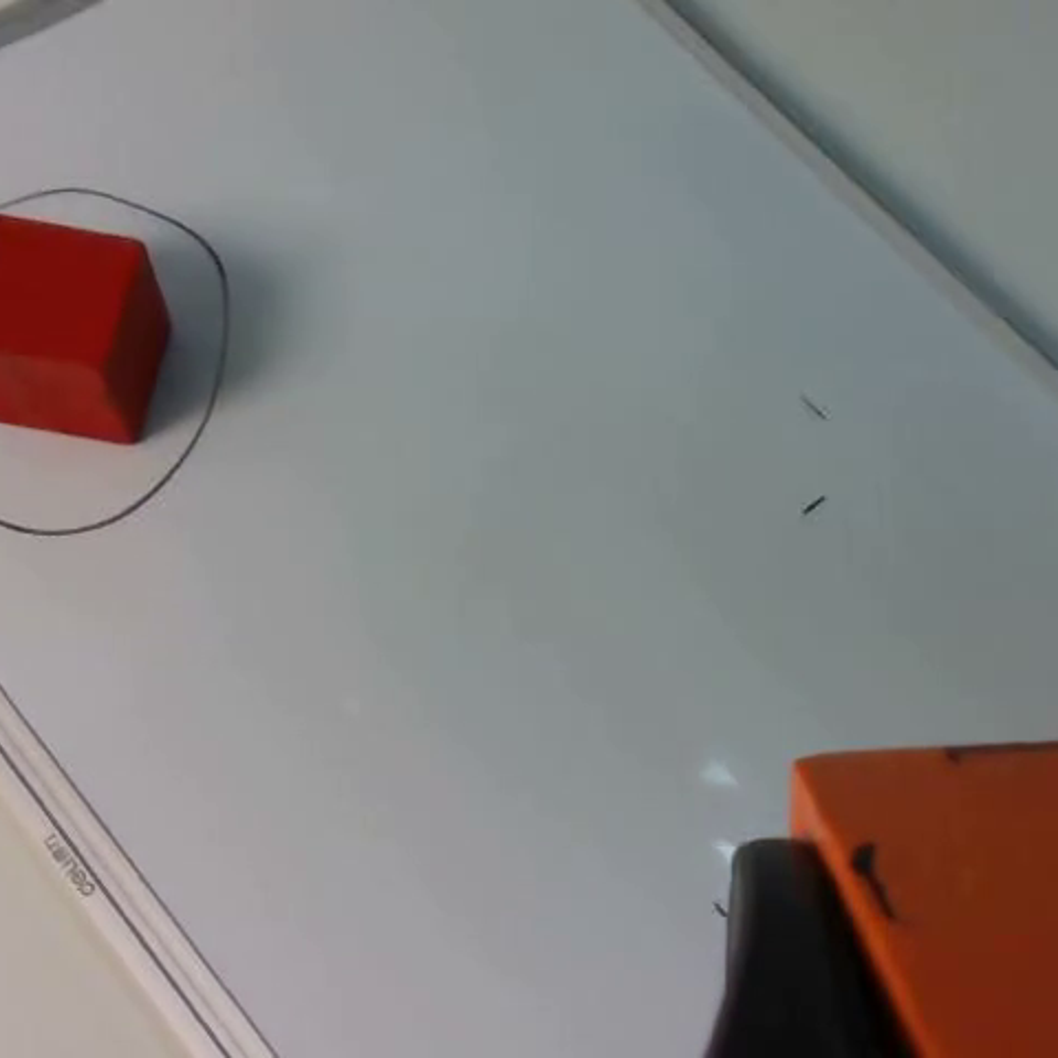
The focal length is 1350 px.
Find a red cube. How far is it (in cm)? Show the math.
Position in the image: (60, 320)
Edge pixels: (38, 429), (76, 230)
Apparent size = √((76 − 38)² + (429 − 230)²) = 203 px
Actual size ≈ 6.8 cm
Depth = focal length × actual size / apparent size = 1350 × 6.8 / 203 = 45.2 cm
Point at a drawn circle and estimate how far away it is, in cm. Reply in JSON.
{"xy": [36, 483], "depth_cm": 45.1}
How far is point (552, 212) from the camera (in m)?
0.527
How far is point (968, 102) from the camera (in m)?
0.592
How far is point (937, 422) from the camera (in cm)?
51.0
